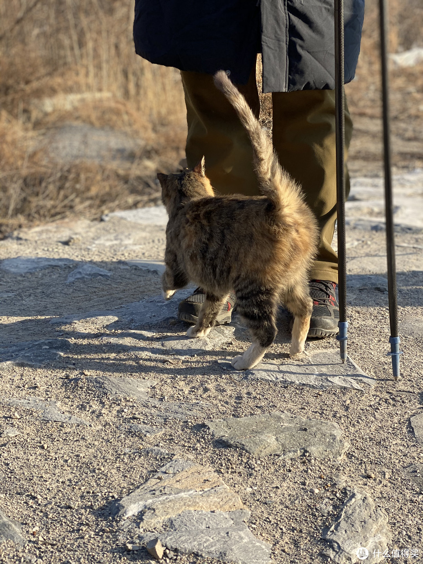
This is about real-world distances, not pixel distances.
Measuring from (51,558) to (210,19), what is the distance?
89.3 inches

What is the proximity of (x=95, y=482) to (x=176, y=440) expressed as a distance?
36 cm

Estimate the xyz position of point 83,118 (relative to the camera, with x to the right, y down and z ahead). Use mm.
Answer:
(-1800, -2302, 8289)

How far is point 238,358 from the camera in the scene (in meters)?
2.71

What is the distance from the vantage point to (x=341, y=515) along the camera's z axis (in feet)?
6.09

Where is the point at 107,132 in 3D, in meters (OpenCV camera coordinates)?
(-1.44, -2.07, 8.12)

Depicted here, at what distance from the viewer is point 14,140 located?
6.13 m

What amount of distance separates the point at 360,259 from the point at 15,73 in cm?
579

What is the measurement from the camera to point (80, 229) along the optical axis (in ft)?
16.5

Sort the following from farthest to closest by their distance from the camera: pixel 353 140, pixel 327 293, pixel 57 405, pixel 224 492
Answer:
pixel 353 140 → pixel 327 293 → pixel 57 405 → pixel 224 492

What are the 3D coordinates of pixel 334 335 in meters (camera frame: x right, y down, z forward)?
(0.64, 0.28, 3.05)

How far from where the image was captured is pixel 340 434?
88.0 inches

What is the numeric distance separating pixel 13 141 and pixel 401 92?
7832 mm

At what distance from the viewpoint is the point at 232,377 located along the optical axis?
265 centimetres

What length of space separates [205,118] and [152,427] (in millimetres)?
1637

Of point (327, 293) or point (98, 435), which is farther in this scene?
point (327, 293)

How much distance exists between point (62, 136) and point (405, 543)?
6.90 m

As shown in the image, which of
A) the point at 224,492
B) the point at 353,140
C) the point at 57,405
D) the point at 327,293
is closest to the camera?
the point at 224,492

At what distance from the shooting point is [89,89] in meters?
8.46

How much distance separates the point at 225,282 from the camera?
103 inches

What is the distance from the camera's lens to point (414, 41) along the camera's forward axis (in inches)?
553

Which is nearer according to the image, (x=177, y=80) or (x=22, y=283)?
(x=22, y=283)

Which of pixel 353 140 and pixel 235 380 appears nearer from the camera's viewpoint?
pixel 235 380
